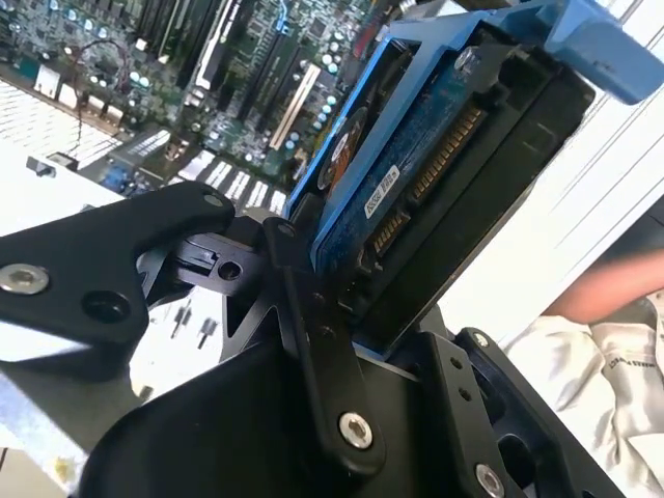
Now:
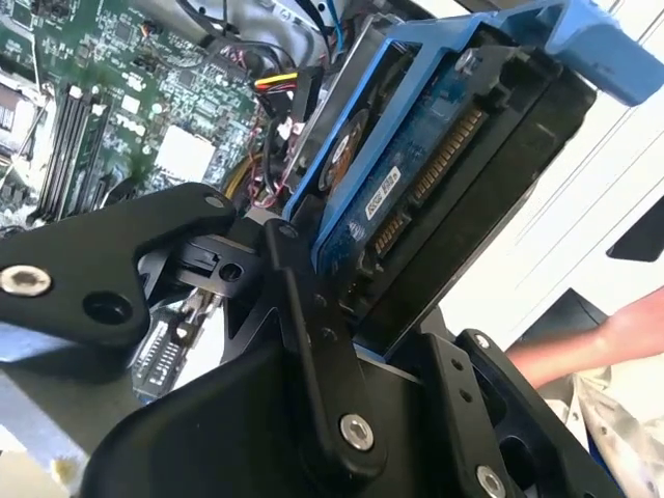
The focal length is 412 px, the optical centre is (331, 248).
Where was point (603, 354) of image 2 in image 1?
out of view
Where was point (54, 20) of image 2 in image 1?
out of view
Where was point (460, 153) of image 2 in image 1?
moved
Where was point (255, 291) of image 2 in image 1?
on the gripper
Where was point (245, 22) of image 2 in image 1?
out of view
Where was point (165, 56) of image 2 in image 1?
out of view
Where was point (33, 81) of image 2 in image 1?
out of view
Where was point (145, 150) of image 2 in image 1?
out of view
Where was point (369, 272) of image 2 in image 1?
moved
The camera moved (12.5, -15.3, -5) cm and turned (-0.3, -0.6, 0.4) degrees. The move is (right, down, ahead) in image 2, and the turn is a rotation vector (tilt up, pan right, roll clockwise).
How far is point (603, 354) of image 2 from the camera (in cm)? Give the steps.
Same point in image 1: out of view, so can't triangulate
Estimated depth ≈ 64.8 cm
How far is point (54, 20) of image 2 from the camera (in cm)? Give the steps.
Same point in image 1: out of view, so can't triangulate
Estimated depth ≈ 33.3 cm
